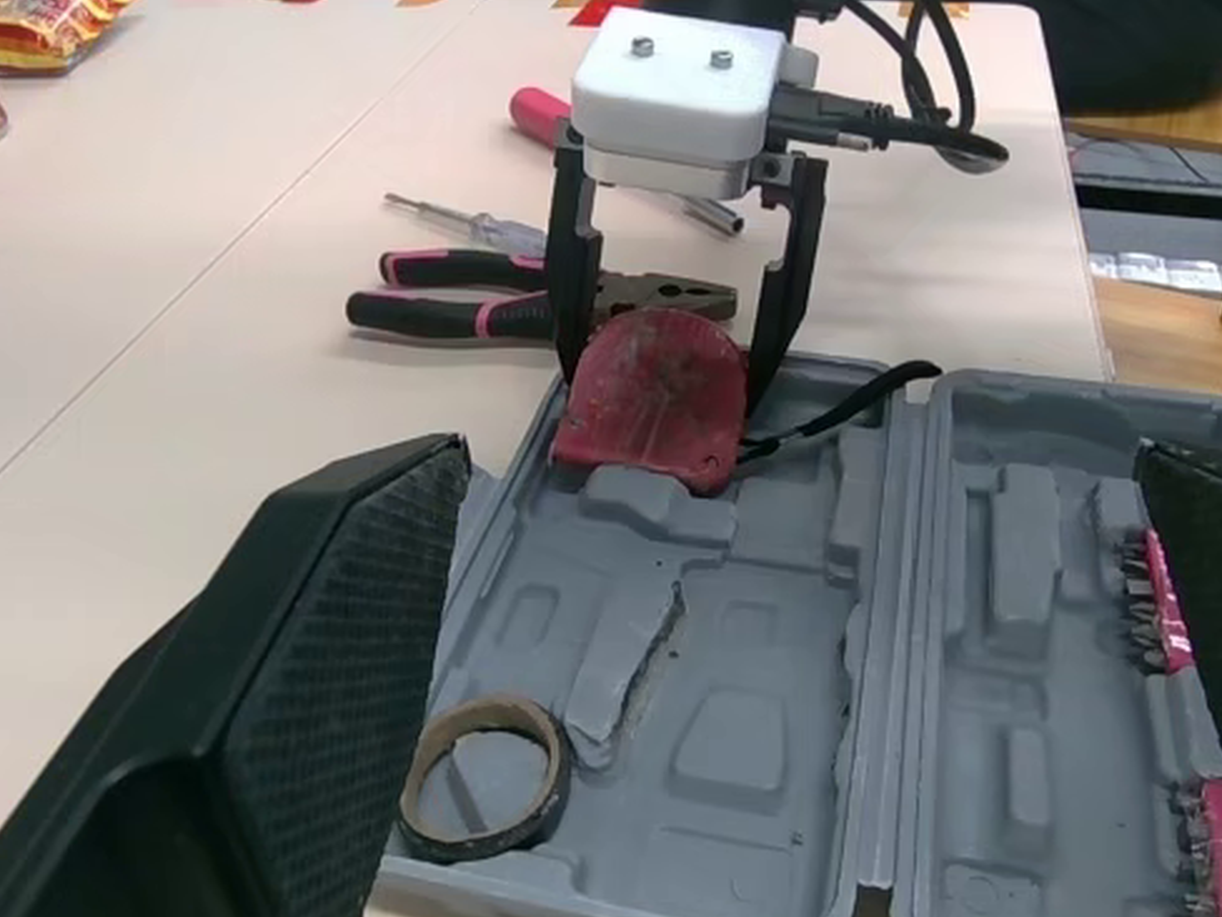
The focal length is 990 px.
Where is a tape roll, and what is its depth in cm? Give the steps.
Pixel: (494, 715)
Opposite edges: (484, 697), (484, 858)
Apparent size = 858 - 697 = 161 px
Physical size ~ 3.8 cm
Distance from the camera = focal length * physical size / apparent size = 990 * 3.8 / 161 = 23.4 cm
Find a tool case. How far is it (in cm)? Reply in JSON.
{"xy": [840, 677], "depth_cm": 25.4}
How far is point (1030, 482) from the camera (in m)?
0.30
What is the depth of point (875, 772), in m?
0.23
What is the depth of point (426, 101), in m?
0.57
